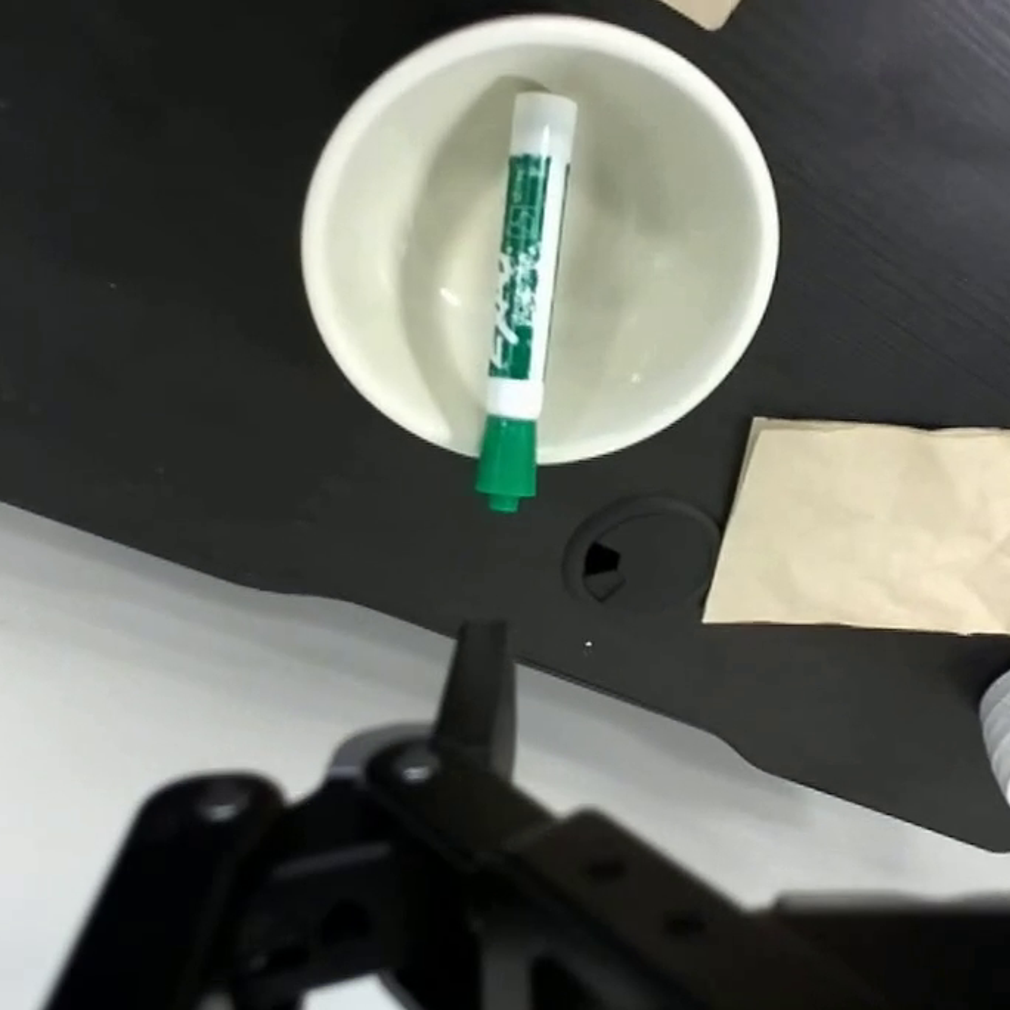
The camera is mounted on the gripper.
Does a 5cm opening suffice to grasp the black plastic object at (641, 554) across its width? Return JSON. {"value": false}
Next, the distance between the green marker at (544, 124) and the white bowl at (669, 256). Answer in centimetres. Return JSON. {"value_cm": 6.0}
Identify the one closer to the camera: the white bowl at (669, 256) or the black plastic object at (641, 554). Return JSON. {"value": "white bowl"}
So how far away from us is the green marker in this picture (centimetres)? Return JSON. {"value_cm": 31.0}
